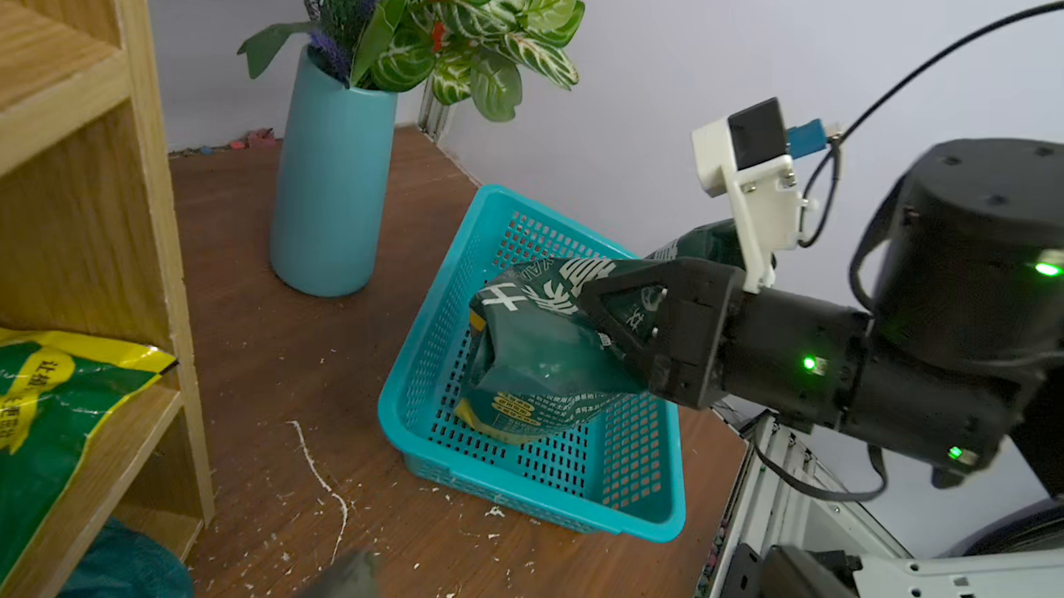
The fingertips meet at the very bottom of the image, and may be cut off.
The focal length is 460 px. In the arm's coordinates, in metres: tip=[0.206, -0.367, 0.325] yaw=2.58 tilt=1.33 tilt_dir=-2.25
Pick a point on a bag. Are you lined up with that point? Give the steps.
Bag: pixel (538, 350)
Going straight down, the gripper lands: below the picture
Offset right in the picture ≈ 0.026 m
Offset up in the picture ≈ 0.142 m
Picture right, in the arm's axes = (cos(yaw), sin(yaw)) = (cos(2.58), sin(2.58)) = (-0.846, 0.533)
Picture up, in the arm's axes = (-sin(yaw), cos(yaw)) = (-0.533, -0.846)
Move = offset right · picture right + offset up · picture up = 0.026 · (-0.846, 0.533) + 0.142 · (-0.533, -0.846) = (-0.098, -0.106) m
New position = tip + move = (0.206, -0.367) + (-0.098, -0.106) = (0.108, -0.473) m
Distance to move = √((-0.098)² + (-0.106)²) = 0.144 m
Lined up (within 0.02 m)? 0.144 ≥ 0.02, so no
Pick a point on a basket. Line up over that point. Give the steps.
Basket: pixel (538, 497)
Going straight down, the gripper lands: below the picture
Offset right in the picture ≈ 0.084 m
Offset up in the picture ≈ 0.132 m
Picture right, in the arm's axes = (cos(yaw), sin(yaw)) = (cos(2.58), sin(2.58)) = (-0.846, 0.533)
Picture up, in the arm's axes = (-sin(yaw), cos(yaw)) = (-0.533, -0.846)
Move = offset right · picture right + offset up · picture up = 0.084 · (-0.846, 0.533) + 0.132 · (-0.533, -0.846) = (-0.141, -0.067) m
New position = tip + move = (0.206, -0.367) + (-0.141, -0.067) = (0.065, -0.434) m
Distance to move = √((-0.141)² + (-0.067)²) = 0.156 m
Lined up before the move (within 0.02 m)? 0.156 ≥ 0.02, so no
